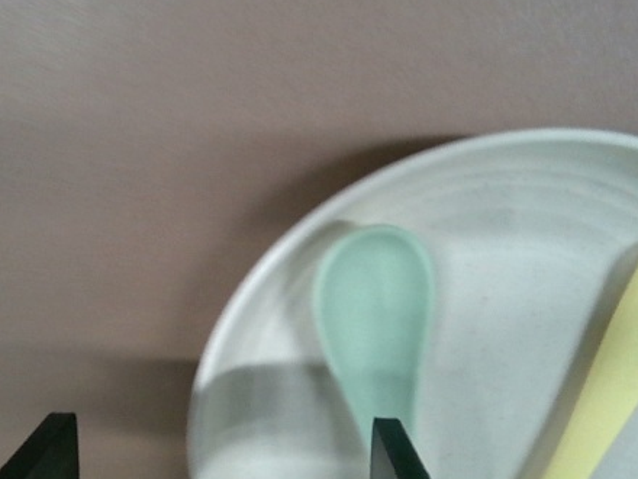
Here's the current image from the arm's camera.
In a straight line, how far is the spoon at [376, 324] from the fingertips? 0.062 m
Needed: the hand-frame displacement taking the fingertips to the plate at [515, 222]. right by 0.092 m; up by 0.067 m; forward by 0.021 m
Could you estimate how far the fork at [632, 367] is from the camera? 0.186 m
Is the fork at [632, 367] sitting left or right of the fingertips? right
